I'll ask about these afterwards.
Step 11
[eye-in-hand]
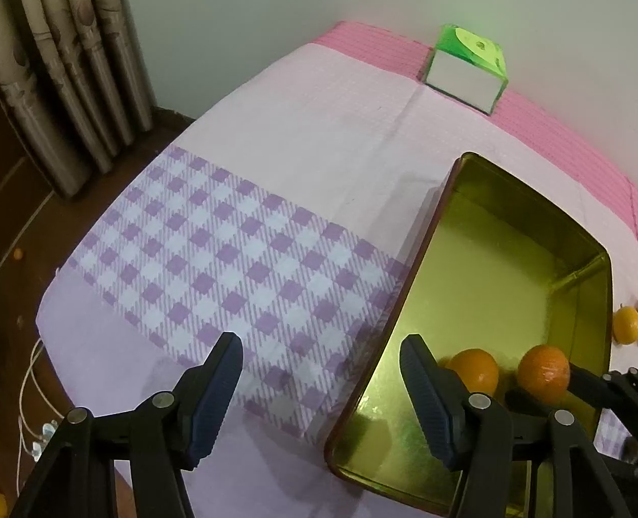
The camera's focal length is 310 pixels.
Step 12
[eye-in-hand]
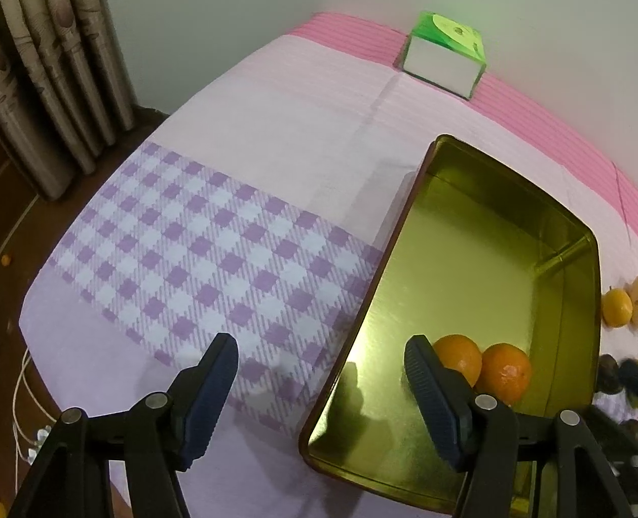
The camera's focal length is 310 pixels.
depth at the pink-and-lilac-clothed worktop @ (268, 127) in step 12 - 25.4 centimetres.
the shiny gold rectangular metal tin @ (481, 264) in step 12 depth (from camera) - 22.0 centimetres.
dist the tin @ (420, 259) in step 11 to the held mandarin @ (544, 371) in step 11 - 10.8 centimetres.
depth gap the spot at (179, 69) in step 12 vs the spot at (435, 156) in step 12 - 41.7 centimetres.
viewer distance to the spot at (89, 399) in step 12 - 14.5 centimetres.
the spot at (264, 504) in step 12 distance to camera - 13.7 centimetres.
